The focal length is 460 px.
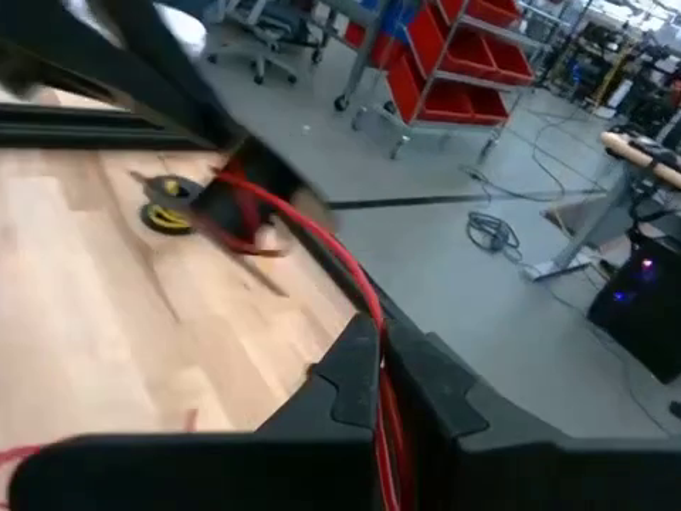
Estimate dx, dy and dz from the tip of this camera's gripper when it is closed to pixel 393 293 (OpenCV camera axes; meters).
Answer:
(0.205, 0.133, 1.751)

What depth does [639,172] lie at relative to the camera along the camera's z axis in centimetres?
198.3

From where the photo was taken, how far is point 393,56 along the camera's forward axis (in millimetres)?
3110

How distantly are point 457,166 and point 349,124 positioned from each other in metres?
0.84

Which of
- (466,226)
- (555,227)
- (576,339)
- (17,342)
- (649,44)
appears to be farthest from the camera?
(649,44)

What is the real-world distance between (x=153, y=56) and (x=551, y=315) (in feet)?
7.47

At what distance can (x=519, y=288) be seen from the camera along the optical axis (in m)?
2.24

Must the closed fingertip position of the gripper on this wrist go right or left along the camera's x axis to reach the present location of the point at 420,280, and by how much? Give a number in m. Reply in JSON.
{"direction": "right", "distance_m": 0.339}

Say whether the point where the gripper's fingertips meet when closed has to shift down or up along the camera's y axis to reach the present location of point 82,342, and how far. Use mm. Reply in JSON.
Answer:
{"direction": "down", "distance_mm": 47}

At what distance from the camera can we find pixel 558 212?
127.36 inches

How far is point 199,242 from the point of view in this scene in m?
0.49

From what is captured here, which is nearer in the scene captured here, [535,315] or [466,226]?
[535,315]

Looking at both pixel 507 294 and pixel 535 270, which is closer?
pixel 507 294

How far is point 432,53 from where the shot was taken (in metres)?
2.81

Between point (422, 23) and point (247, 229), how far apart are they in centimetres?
310.9

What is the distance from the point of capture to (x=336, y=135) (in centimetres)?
303.0

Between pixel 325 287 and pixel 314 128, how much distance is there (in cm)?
265.8

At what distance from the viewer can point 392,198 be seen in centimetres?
256.4

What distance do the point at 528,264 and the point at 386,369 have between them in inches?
102.10

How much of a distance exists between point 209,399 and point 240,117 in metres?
2.63

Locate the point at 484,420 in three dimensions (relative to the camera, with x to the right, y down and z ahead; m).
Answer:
(0.019, 0.022, 0.061)

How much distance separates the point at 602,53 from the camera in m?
4.83

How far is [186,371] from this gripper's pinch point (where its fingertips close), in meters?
0.29

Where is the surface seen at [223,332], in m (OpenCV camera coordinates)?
(-0.103, 0.068, 0.401)

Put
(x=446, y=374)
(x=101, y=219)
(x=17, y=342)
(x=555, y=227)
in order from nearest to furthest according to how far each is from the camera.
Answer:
(x=446, y=374) < (x=17, y=342) < (x=101, y=219) < (x=555, y=227)

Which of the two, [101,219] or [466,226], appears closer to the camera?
[101,219]

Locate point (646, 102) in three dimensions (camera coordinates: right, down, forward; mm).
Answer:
(3071, -1532, 4598)
